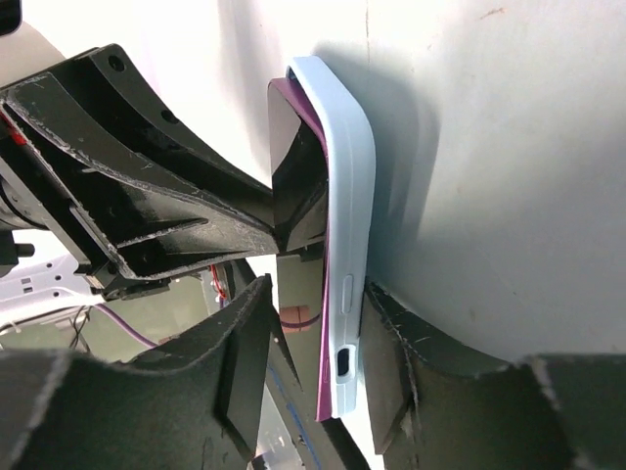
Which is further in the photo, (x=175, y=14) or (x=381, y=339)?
(x=175, y=14)

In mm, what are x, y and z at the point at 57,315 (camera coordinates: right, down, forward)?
(-536, 161, 779)

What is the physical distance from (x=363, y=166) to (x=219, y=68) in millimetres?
215

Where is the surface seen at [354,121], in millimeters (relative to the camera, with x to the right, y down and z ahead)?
(10, -33, 108)

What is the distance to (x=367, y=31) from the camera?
0.114 meters

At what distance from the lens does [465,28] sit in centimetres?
8.3

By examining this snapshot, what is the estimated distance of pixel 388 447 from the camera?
0.267 feet

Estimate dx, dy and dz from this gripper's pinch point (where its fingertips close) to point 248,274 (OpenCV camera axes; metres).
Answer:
(-0.070, 0.022, 0.251)

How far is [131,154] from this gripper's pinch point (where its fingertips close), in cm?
9.8

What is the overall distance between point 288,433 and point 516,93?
0.400 m

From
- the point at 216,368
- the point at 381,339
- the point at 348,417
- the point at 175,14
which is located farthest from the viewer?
the point at 175,14

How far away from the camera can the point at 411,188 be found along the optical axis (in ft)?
0.377

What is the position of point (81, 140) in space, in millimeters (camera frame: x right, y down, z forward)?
(-97, -40, 157)

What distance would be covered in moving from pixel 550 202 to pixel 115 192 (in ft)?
0.582

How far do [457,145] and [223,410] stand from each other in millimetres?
79

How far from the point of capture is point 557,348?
0.083 metres

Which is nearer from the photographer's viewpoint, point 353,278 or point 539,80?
point 539,80

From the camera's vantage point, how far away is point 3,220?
21.5 centimetres

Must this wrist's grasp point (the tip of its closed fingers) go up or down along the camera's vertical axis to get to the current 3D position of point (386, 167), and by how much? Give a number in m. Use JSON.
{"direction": "up", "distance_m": 0.039}

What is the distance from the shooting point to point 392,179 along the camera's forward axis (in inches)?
4.80

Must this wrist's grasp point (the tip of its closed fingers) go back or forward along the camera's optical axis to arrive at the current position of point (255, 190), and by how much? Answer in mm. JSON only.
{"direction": "forward", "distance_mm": 40}

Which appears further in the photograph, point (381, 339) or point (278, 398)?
point (278, 398)

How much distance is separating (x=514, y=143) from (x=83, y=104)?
0.594ft

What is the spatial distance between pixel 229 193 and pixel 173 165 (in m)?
0.032

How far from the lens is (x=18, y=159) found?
0.532 feet

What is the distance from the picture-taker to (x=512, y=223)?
0.280 feet

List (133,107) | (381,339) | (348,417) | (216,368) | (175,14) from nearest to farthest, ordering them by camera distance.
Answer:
(216,368)
(381,339)
(133,107)
(348,417)
(175,14)
